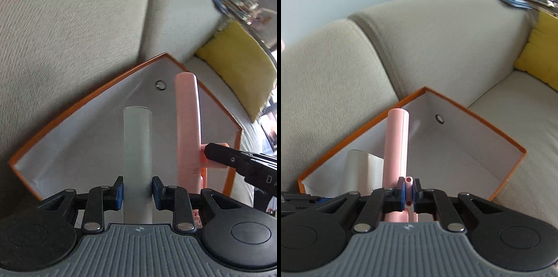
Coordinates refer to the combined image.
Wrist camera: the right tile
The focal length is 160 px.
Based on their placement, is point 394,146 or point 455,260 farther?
point 394,146

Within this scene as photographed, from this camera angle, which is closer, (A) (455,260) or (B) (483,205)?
(A) (455,260)

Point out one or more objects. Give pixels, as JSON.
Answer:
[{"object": "white cylinder", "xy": [358, 168]}, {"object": "metal eyelet", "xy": [439, 119]}, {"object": "box", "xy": [476, 157]}, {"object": "beige sofa", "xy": [529, 136]}, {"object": "yellow cushion", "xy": [556, 62]}]

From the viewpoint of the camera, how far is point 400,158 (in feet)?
0.456

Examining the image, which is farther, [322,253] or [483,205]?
[483,205]

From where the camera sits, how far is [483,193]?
11.09 inches

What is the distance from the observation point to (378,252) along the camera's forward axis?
0.040 metres

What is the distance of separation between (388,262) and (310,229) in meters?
0.035

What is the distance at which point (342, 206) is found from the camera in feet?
0.221

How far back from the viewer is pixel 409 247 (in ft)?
0.140

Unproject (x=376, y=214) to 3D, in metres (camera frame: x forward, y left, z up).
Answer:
(0.064, 0.019, -0.034)

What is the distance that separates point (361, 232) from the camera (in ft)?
0.161

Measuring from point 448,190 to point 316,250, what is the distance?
28.4cm

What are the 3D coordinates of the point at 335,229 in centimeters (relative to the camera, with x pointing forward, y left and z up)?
(4.7, 3.3, -3.5)

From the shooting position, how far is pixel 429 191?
0.319 feet

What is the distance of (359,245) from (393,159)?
9.7 centimetres

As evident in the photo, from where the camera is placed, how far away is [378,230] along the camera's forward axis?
5.1cm
